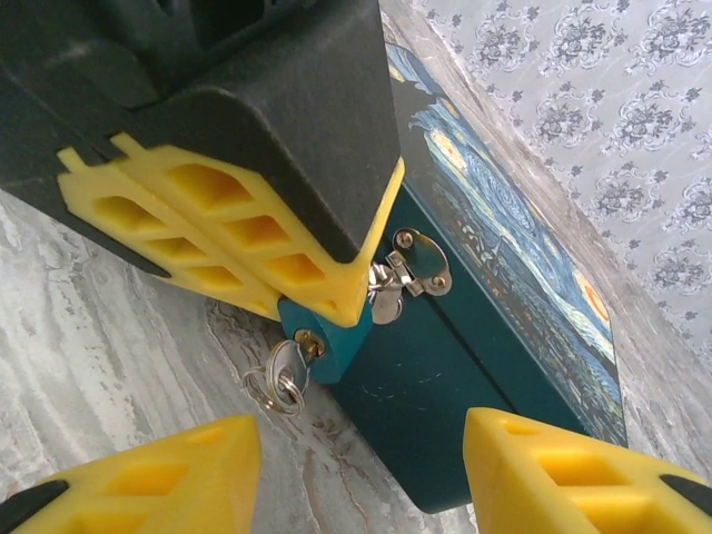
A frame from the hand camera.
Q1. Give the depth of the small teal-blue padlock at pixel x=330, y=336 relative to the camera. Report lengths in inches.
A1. 4.0 in from the camera.

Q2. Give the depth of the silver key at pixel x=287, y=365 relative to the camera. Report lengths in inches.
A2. 3.8 in from the camera.

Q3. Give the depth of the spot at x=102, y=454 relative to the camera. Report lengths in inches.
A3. 5.2 in from the camera.

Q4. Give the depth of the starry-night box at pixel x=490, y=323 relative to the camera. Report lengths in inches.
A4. 5.0 in from the camera.

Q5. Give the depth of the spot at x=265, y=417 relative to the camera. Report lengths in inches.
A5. 6.6 in from the camera.

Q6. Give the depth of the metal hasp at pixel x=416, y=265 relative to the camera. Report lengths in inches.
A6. 5.2 in from the camera.

